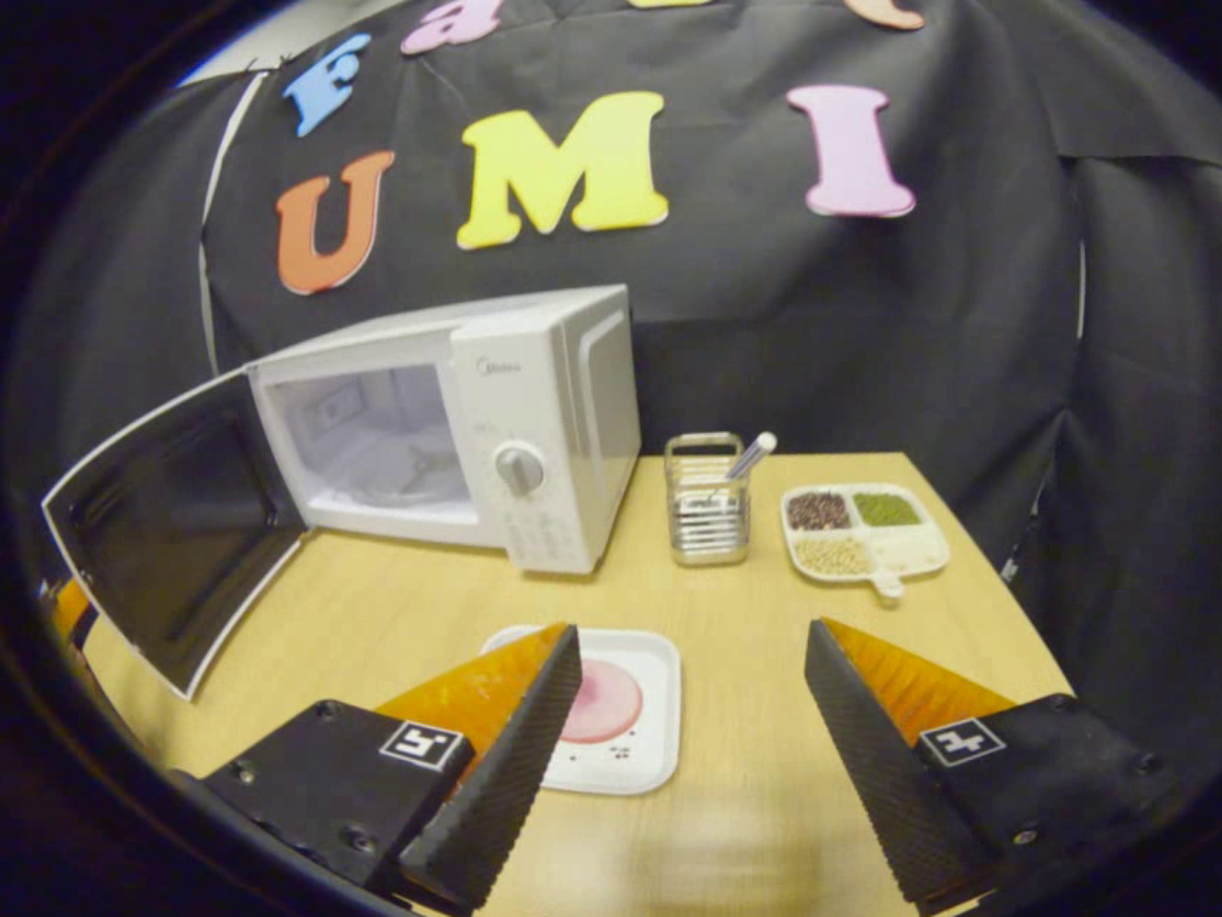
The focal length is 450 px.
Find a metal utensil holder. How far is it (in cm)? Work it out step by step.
Location: (710, 499)
Edges: (667, 499), (748, 499)
Size in the image = 748 - 667 = 81 px
Actual size: about 7.8 cm
Distance from the camera = focal length * actual size / size in the image = 450 * 7.8 / 81 = 43.3 cm
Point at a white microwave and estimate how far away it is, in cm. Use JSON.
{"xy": [501, 429], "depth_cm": 33.2}
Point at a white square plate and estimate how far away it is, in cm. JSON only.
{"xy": [650, 743], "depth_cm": 24.0}
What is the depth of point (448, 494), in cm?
46.5
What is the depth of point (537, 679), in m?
0.103
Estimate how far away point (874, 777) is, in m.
0.072
